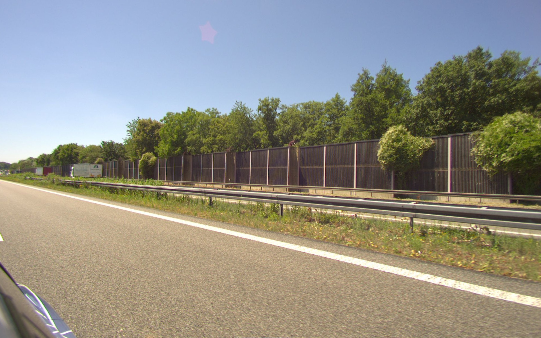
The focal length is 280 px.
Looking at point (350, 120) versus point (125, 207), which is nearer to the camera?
point (125, 207)

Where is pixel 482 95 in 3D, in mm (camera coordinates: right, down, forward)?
(20687, -6772, 26940)

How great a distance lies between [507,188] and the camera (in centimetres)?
2015

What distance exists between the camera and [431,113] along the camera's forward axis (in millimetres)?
27359

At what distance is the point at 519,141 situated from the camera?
18.9 m

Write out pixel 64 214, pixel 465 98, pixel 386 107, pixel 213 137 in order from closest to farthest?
pixel 64 214
pixel 465 98
pixel 386 107
pixel 213 137

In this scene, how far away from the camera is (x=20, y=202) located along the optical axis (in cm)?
1487

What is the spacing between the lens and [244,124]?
42.0 m

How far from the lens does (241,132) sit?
4306 centimetres

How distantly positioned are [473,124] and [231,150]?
33946 mm

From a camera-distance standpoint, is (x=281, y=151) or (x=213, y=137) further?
(x=213, y=137)

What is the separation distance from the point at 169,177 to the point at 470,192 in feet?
157

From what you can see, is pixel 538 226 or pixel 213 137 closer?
pixel 538 226

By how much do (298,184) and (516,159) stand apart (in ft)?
67.5

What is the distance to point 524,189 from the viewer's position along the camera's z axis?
790 inches

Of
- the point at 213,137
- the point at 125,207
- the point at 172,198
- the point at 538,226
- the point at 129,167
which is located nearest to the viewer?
the point at 538,226

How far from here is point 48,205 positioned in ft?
43.7

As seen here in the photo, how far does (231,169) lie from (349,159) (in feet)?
65.1

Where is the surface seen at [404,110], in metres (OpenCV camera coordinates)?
(13.87, -5.60, 28.26)

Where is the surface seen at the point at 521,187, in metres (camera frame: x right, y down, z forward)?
(18.39, 1.35, 20.25)

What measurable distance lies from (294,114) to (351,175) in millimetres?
13845

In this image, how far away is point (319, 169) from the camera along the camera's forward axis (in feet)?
106

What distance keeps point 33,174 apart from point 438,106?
6168 cm
